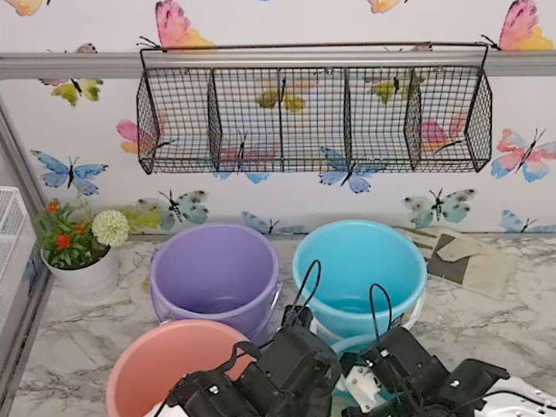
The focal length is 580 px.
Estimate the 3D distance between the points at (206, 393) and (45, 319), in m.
0.693
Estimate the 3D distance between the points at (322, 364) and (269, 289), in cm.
35.7
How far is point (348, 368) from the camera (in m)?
0.774
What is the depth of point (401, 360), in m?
0.656
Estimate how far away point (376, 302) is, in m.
0.905
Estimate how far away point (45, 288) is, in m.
1.214
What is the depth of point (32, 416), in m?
0.977
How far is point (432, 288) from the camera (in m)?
1.148
